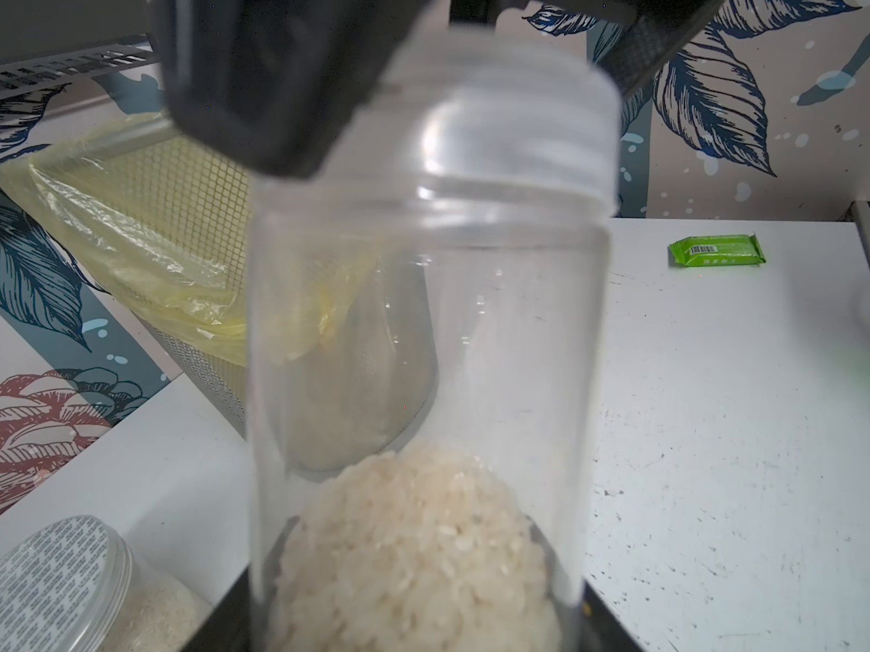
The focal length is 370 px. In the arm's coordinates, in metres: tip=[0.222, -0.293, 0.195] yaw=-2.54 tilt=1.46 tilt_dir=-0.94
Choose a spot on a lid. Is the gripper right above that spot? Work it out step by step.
Lid: at (41, 609)
Going straight down, the gripper lands: below the image
Error right in the image ≈ -0.197 m
Error up in the image ≈ 0.025 m
Image right, in the arm's axes = (cos(yaw), sin(yaw)) = (cos(-2.54), sin(-2.54)) = (-0.824, -0.566)
Image up, in the arm's axes = (-sin(yaw), cos(yaw)) = (0.566, -0.824)
Move = error right × image right + error up × image up = -0.197 × (-0.824, -0.566) + 0.025 × (0.566, -0.824) = (0.176, 0.091) m
Goal = tip + move = (0.222, -0.293) + (0.176, 0.091) = (0.398, -0.202) m
Distance to move = √(0.176² + 0.091²) = 0.198 m
Lined up (within 0.02 m)? 0.198 ≥ 0.02, so no
